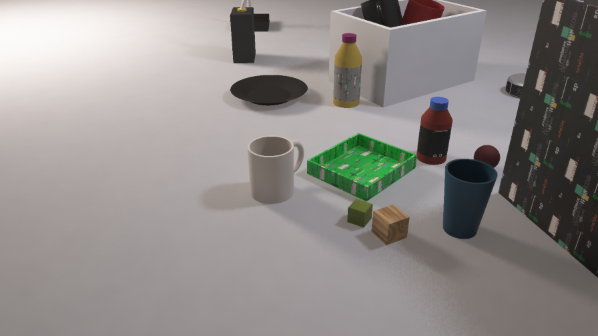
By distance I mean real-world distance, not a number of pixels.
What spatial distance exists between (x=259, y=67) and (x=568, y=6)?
84.4cm

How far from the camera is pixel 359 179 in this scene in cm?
83.9

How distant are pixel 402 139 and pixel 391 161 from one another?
0.332ft

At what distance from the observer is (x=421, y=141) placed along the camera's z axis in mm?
882

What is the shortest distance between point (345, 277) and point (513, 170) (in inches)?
12.71

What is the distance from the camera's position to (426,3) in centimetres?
122.4

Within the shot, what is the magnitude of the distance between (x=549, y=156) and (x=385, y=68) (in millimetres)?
454

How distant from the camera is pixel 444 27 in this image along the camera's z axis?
3.639 ft

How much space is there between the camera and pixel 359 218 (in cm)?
72.5

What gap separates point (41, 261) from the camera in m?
0.67

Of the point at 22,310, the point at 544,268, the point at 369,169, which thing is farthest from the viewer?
the point at 369,169

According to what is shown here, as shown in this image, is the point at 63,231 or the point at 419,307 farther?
the point at 63,231

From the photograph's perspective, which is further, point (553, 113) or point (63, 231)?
point (63, 231)

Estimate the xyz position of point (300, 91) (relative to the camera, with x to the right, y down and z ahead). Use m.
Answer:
(0.004, -0.176, 1.154)

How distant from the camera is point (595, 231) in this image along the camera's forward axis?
0.63m

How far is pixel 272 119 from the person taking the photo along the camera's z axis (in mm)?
1056

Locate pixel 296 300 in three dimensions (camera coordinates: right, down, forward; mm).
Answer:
(-3, 159, 605)

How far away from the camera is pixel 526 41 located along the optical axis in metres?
1.54

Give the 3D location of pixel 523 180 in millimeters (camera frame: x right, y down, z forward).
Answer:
(332, 18, 745)

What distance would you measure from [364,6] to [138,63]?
0.63 m

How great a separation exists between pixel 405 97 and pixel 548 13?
491mm

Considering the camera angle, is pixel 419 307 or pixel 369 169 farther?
pixel 369 169

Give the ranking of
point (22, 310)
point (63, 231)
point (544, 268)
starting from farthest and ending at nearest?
point (63, 231) > point (544, 268) > point (22, 310)
